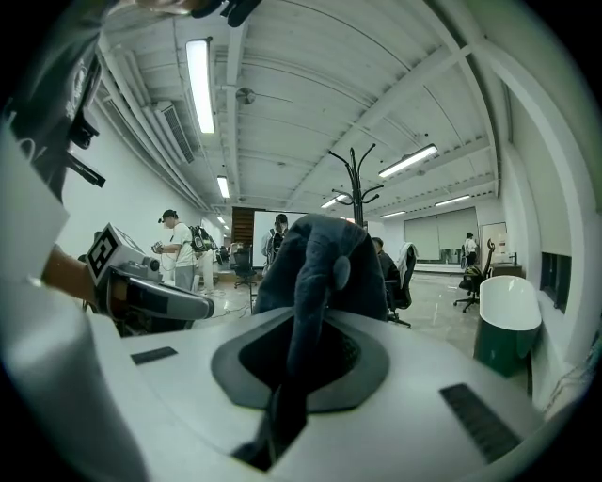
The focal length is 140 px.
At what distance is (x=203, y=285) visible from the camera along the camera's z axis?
12.581 ft

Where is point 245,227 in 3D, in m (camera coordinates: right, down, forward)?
(-2.256, -0.384, 5.524)

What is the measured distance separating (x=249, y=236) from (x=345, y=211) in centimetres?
386.2

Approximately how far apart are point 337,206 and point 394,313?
3.98 m

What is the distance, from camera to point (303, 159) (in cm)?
278.6

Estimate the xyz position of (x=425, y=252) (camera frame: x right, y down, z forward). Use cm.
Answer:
(503.1, 64.8, 468.4)

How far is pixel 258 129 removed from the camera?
1.91 m

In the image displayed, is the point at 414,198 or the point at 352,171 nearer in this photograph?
the point at 352,171

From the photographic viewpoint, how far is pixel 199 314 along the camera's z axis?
0.12m

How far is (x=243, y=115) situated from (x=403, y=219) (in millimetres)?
6461

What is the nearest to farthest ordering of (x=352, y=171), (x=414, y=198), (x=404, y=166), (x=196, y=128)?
1. (x=352, y=171)
2. (x=196, y=128)
3. (x=404, y=166)
4. (x=414, y=198)

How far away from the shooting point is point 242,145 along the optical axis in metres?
2.25

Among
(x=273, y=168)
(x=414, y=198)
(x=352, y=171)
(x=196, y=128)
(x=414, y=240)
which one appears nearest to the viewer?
(x=352, y=171)

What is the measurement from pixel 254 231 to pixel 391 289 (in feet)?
6.91

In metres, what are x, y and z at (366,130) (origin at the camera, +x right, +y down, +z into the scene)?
(0.914, -1.506, 1.633)

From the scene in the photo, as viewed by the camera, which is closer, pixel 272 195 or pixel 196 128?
pixel 196 128

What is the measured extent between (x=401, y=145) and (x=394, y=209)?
351.3cm

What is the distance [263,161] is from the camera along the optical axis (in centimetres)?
280.0

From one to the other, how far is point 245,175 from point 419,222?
6.64 metres

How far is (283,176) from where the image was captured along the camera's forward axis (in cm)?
349.3

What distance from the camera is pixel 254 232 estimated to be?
7.185 ft

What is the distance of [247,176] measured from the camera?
338.6cm

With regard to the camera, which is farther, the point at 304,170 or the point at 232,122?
the point at 304,170
